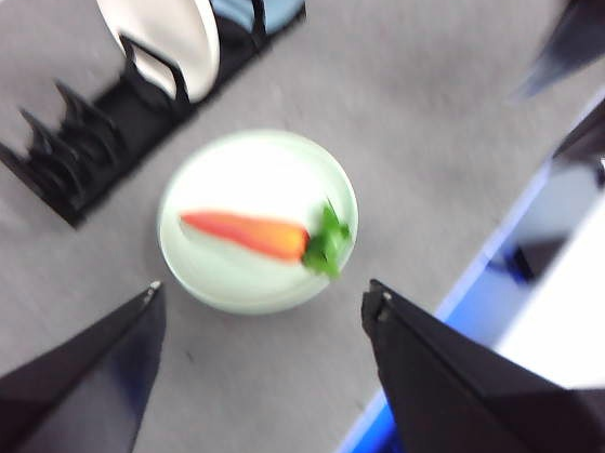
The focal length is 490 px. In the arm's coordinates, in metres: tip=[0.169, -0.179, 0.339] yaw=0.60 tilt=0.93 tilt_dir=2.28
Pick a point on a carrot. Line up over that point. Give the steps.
Carrot: at (281, 240)
Spot straight below the gripper: (326, 443)
Error right in the image ≈ -0.028 m
Error up in the image ≈ 0.175 m
Image right, in the arm's axes = (cos(yaw), sin(yaw)) = (cos(0.60), sin(0.60)) = (0.825, 0.565)
Image up, in the arm's axes = (-sin(yaw), cos(yaw)) = (-0.565, 0.825)
Move = error right × image right + error up × image up = -0.028 × (0.825, 0.565) + 0.175 × (-0.565, 0.825) = (-0.122, 0.129) m
Target = tip + move = (0.169, -0.179) + (-0.122, 0.129) = (0.047, -0.050) m
Length of the move = √((-0.122)² + 0.129²) = 0.178 m
Lined up to begin with (within 0.02 m)? 0.178 ≥ 0.02, so no
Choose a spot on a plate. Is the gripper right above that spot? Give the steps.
Plate: at (257, 173)
Spot straight below the gripper: (326, 443)
Error right in the image ≈ -0.056 m
Error up in the image ≈ 0.267 m
Image right, in the arm's axes = (cos(yaw), sin(yaw)) = (cos(0.60), sin(0.60)) = (0.825, 0.565)
Image up, in the arm's axes = (-sin(yaw), cos(yaw)) = (-0.565, 0.825)
Move = error right × image right + error up × image up = -0.056 × (0.825, 0.565) + 0.267 × (-0.565, 0.825) = (-0.197, 0.189) m
Target = tip + move = (0.169, -0.179) + (-0.197, 0.189) = (-0.028, 0.010) m
Length of the move = √((-0.197)² + 0.189²) = 0.273 m
Lined up (within 0.02 m)? 0.273 ≥ 0.02, so no
